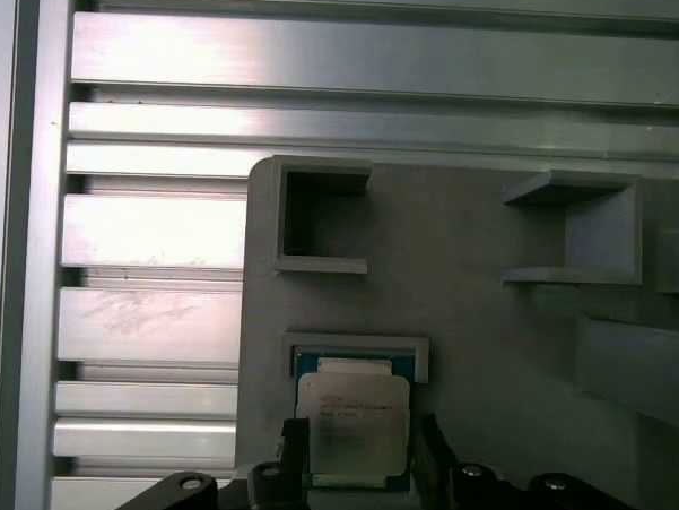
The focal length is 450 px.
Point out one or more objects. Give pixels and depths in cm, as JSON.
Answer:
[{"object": "cpu", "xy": [351, 418], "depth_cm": 16.9}]

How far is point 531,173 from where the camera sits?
19.3cm

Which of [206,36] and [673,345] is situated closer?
[673,345]

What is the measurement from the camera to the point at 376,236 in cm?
18.8

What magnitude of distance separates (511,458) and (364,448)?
6.6cm

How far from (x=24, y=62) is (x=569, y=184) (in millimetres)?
226

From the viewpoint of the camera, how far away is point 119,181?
194 mm

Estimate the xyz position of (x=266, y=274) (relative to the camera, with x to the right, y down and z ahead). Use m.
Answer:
(-0.030, 0.008, 0.185)

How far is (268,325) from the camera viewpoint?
0.602ft

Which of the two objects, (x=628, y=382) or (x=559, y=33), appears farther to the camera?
(x=559, y=33)

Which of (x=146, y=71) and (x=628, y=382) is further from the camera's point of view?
(x=146, y=71)

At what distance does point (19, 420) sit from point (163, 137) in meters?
0.134

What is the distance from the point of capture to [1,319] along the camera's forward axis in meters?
0.185

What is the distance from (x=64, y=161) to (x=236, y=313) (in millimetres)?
99

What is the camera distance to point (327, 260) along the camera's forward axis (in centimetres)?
14.7

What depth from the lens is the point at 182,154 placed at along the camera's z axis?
7.61 inches

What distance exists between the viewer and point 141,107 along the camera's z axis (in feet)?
0.636

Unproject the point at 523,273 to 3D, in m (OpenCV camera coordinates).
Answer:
(0.069, 0.007, 0.168)
